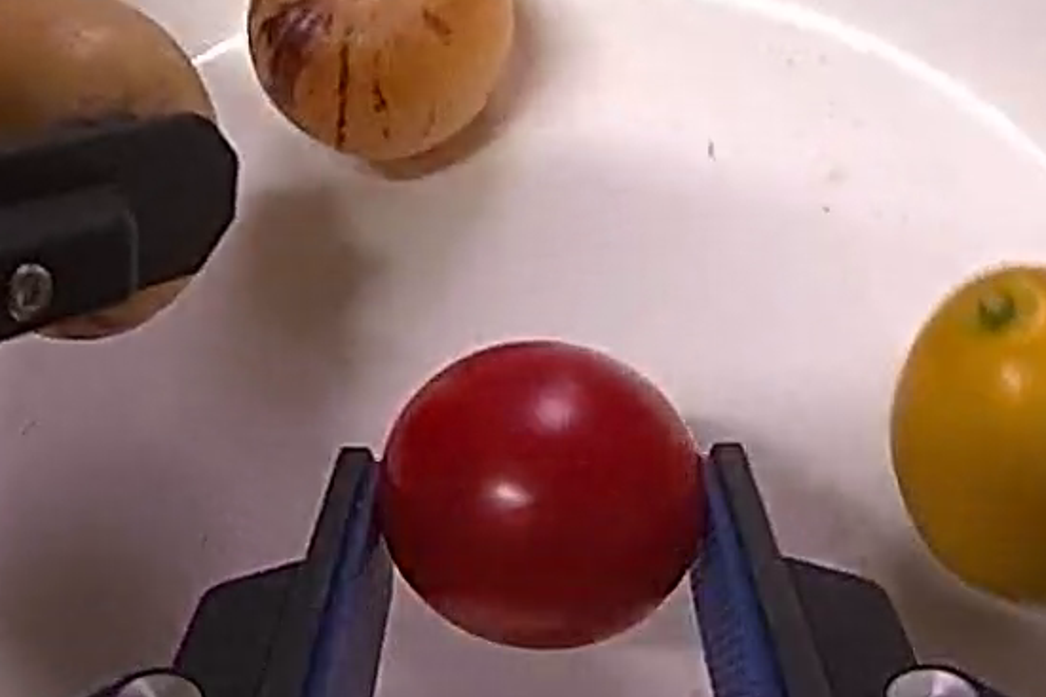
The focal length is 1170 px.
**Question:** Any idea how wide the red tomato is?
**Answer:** Just about 31 mm.

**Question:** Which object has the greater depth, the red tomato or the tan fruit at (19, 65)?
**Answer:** The tan fruit is more distant.

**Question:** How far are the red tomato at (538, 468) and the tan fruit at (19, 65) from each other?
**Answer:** I'd say 75 mm.

